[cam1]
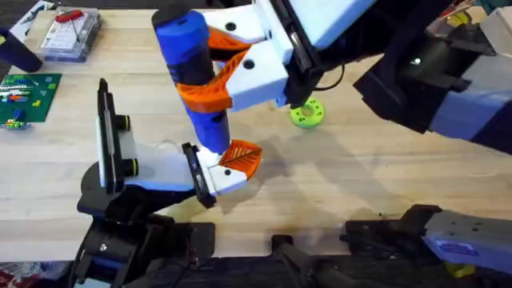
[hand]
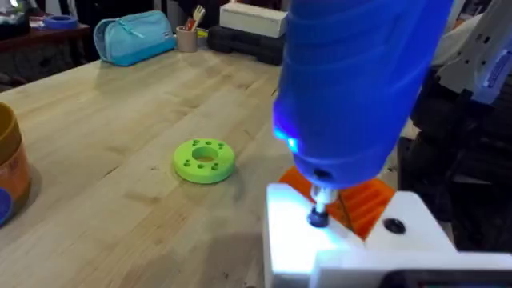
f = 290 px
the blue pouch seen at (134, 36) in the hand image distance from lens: 70 centimeters
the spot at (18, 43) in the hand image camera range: 108 centimeters
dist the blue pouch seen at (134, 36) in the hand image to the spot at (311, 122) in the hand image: 73 centimeters
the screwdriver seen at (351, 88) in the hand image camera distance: 8 centimeters
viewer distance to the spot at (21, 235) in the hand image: 31 centimeters
